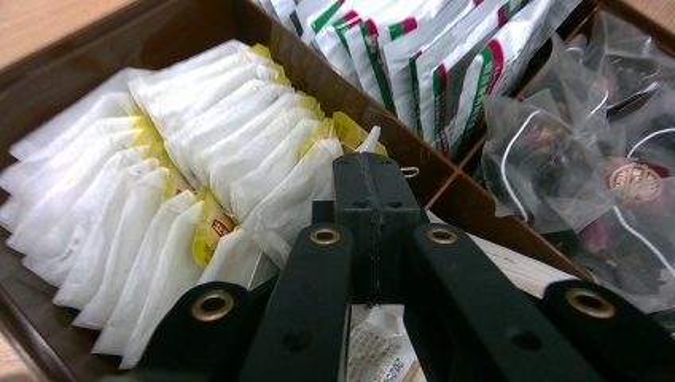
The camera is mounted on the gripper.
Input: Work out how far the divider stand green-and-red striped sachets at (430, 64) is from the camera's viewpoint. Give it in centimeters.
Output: 14 centimeters
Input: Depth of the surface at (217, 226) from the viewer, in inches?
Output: 5 inches
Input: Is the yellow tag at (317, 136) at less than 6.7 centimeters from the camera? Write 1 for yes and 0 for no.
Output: 0
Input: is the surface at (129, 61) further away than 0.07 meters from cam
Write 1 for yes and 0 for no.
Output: 1
